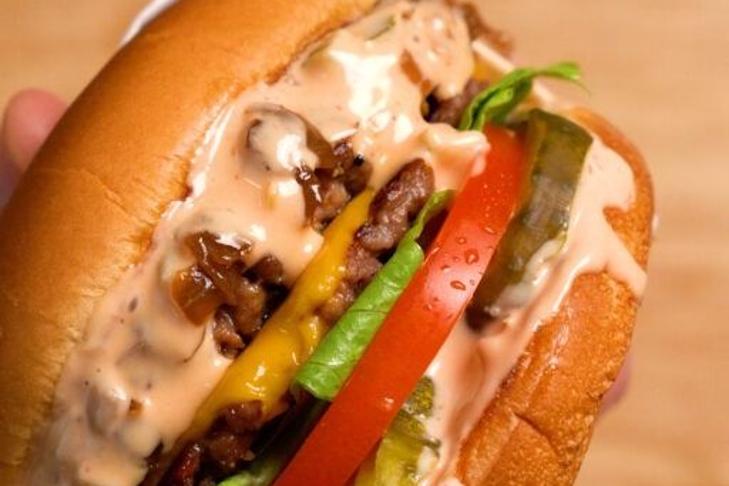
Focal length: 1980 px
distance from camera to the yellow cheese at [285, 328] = 30.8 cm
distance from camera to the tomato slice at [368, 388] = 30.4 cm
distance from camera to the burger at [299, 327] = 30.8 cm
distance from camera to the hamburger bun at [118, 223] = 30.4 cm
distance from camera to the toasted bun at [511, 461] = 31.2 cm
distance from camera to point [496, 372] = 31.4 cm
